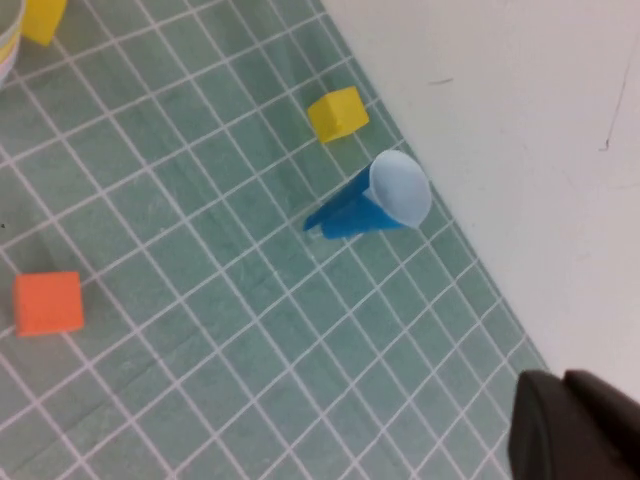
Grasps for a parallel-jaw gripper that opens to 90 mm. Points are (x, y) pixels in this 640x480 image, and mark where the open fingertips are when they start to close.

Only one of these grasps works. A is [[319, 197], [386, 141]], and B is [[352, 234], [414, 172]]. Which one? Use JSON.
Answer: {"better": "B", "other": "slips"}

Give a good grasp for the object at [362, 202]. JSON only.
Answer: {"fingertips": [[358, 154], [409, 232]]}

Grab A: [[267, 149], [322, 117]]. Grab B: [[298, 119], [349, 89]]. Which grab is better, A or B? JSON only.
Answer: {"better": "B", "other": "finger_hits_object"}

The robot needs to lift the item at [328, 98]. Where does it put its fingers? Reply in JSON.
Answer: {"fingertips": [[319, 91], [343, 147]]}

